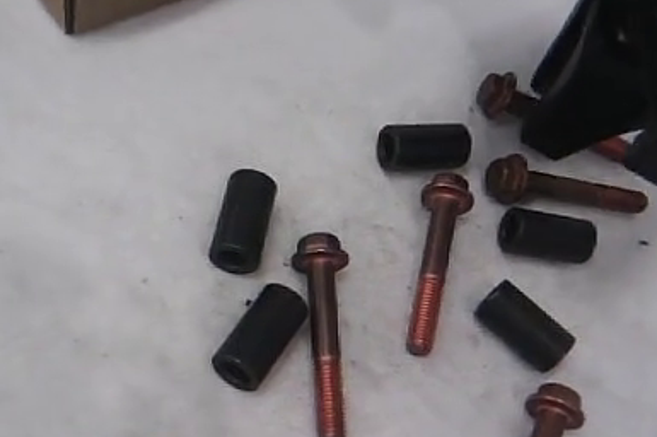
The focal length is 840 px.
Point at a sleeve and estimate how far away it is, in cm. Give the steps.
Position in the image: (260, 335)
Edge pixels: (227, 383), (292, 291)
Size in pixels = sqrt((292 - 227)^2 + (383 - 291)^2) = 113 px
Real size ≈ 3.7 cm
Depth = focal length * real size / size in pixels = 840 * 3.7 / 113 = 27.5 cm
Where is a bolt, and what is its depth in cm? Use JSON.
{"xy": [323, 337], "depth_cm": 27.7}
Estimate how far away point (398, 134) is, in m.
0.32
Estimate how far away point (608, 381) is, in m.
0.31
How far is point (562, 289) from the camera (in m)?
0.32
